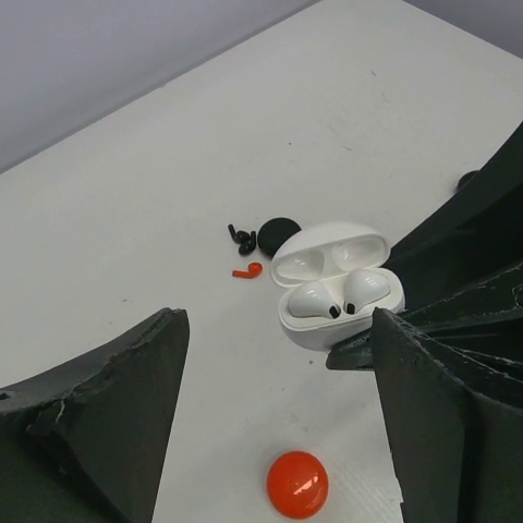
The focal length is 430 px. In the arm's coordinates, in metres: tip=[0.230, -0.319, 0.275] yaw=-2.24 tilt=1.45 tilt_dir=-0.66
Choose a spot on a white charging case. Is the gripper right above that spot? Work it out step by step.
White charging case: at (325, 251)
Going straight down, the gripper lands at: (280, 340)
Gap right in the image ≈ 0.018 m
Gap up in the image ≈ 0.027 m
Image right, in the arm's axes = (cos(yaw), sin(yaw)) = (cos(-2.24), sin(-2.24)) = (-0.620, -0.784)
Image up, in the arm's axes = (-sin(yaw), cos(yaw)) = (0.784, -0.620)
Move = gap right × image right + gap up × image up = 0.018 × (-0.620, -0.784) + 0.027 × (0.784, -0.620) = (0.010, -0.031) m
Goal = tip + move = (0.230, -0.319) + (0.010, -0.031) = (0.240, -0.350) m
Distance to move = √(0.010² + (-0.031)²) = 0.033 m
Lined up (within 0.02 m)? 0.033 ≥ 0.02, so no
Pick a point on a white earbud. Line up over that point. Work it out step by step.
White earbud: at (366, 288)
Going straight down, the gripper lands at: (280, 340)
Gap right in the image ≈ 0.033 m
Gap up in the image ≈ 0.015 m
Image right, in the arm's axes = (cos(yaw), sin(yaw)) = (cos(-2.24), sin(-2.24)) = (-0.620, -0.784)
Image up, in the arm's axes = (-sin(yaw), cos(yaw)) = (0.784, -0.620)
Move = gap right × image right + gap up × image up = 0.033 × (-0.620, -0.784) + 0.015 × (0.784, -0.620) = (-0.009, -0.035) m
Goal = tip + move = (0.230, -0.319) + (-0.009, -0.035) = (0.221, -0.354) m
Distance to move = √((-0.009)² + (-0.035)²) = 0.036 m
Lined up before the move (within 0.02 m)? 0.036 ≥ 0.02, so no
